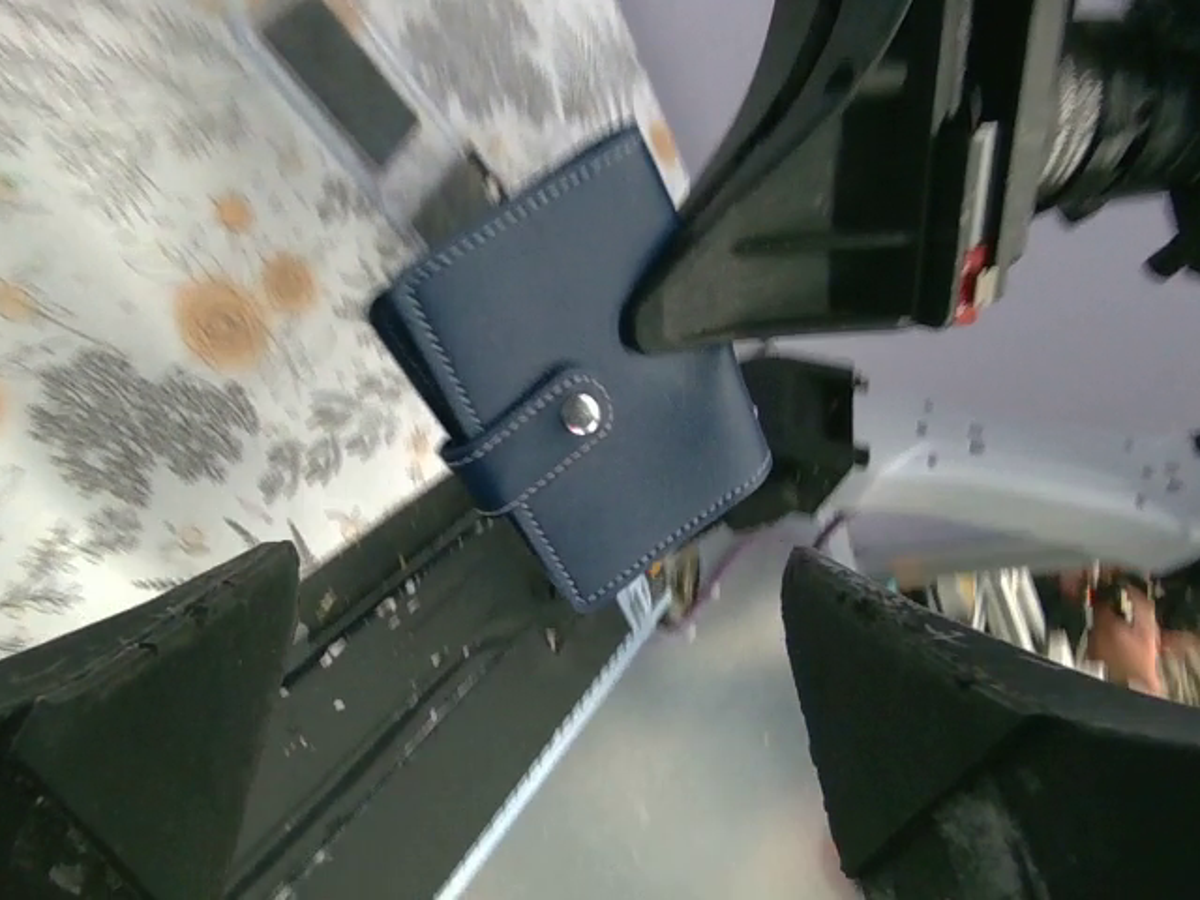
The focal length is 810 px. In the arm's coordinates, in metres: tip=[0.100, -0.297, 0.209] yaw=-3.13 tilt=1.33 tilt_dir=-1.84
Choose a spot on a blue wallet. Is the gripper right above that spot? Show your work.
Blue wallet: pixel (602, 449)
Going straight down, the gripper lands at: (97, 639)
Error right in the picture ≈ 0.046 m
Error up in the picture ≈ 0.038 m
Picture right, in the arm's axes = (cos(yaw), sin(yaw)) = (cos(-3.13), sin(-3.13)) = (-1.000, -0.012)
Picture up, in the arm's axes = (-sin(yaw), cos(yaw)) = (0.012, -1.000)
Move = error right × picture right + error up × picture up = 0.046 × (-1.000, -0.012) + 0.038 × (0.012, -1.000) = (-0.046, -0.039) m
Goal = tip + move = (0.100, -0.297) + (-0.046, -0.039) = (0.054, -0.336) m
Length of the move = √((-0.046)² + (-0.039)²) = 0.060 m
Lined up (within 0.02 m)? 0.060 ≥ 0.02, so no
